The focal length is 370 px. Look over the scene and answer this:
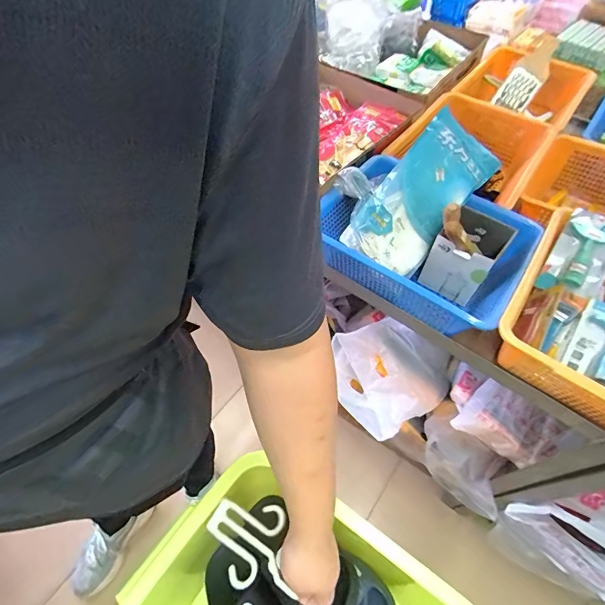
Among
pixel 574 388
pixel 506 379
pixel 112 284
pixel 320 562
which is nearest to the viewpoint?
pixel 112 284

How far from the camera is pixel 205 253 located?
0.20 m

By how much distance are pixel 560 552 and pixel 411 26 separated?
1.53 metres

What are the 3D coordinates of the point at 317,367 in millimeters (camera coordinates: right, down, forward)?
(13, 57, 325)

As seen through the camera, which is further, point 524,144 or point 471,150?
point 524,144

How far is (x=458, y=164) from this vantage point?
0.68m

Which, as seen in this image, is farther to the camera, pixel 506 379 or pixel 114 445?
pixel 506 379

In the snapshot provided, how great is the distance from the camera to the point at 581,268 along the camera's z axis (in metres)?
0.64

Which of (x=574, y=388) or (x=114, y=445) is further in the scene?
(x=574, y=388)

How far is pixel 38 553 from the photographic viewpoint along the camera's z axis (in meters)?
1.09

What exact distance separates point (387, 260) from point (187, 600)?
705 mm

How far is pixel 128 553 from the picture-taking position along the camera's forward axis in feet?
3.47

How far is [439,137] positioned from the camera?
0.68 metres

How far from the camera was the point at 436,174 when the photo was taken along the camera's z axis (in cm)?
67.3

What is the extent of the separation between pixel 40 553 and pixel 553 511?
137.9 centimetres

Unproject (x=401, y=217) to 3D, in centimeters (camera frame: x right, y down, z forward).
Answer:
(18.1, -15.5, 67.0)

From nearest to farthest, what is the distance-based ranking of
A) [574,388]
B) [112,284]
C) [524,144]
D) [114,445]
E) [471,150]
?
[112,284] < [114,445] < [574,388] < [471,150] < [524,144]

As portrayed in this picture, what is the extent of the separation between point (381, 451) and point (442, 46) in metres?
1.34

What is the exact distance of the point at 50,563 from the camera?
1.06 meters

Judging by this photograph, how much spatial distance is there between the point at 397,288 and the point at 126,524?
1003mm

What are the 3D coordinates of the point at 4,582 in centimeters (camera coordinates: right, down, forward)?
(-85.6, 80.5, 105.5)

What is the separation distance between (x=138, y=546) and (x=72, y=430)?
1.00m

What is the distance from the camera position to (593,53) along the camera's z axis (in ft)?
5.97
